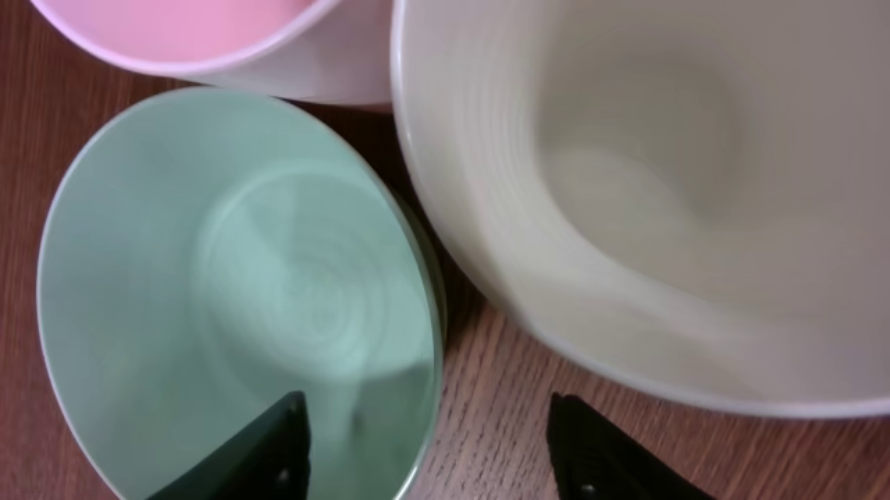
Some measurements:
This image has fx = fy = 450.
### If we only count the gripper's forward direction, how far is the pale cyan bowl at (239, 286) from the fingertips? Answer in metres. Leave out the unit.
0.07

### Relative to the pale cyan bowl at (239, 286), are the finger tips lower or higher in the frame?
lower

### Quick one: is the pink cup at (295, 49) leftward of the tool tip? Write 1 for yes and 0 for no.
1

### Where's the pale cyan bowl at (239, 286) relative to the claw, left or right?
left

